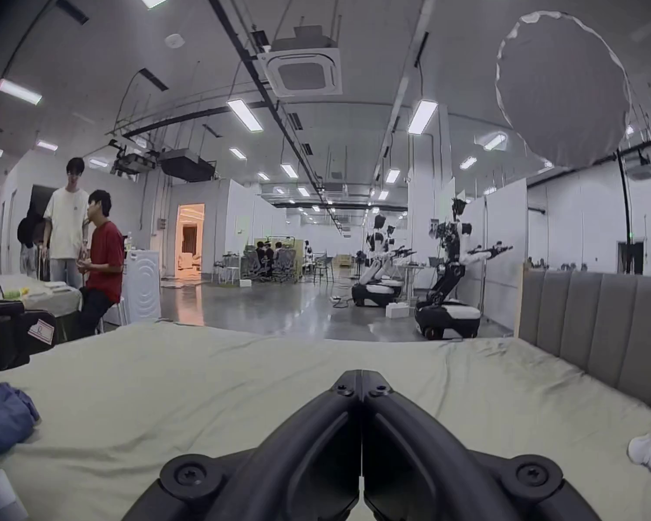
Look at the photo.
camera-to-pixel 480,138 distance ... 18.3 feet
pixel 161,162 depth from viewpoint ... 18.7 feet
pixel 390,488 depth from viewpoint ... 0.2 feet
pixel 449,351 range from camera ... 2.8 feet
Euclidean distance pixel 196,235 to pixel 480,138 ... 28.8 feet
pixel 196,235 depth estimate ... 22.8 feet
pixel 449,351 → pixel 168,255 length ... 26.1 feet
